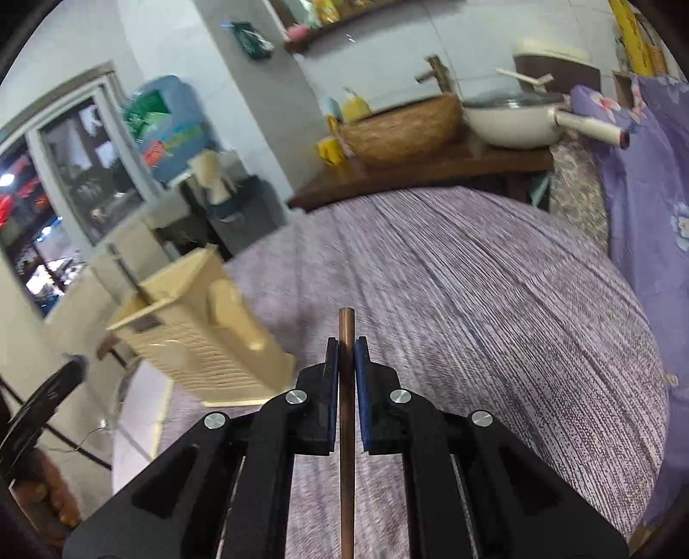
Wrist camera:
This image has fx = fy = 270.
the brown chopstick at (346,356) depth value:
11.3cm.
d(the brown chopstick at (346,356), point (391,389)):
3.3cm.
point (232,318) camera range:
20.4cm.
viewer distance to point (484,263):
27.4cm.
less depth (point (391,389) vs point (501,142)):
Point (391,389).
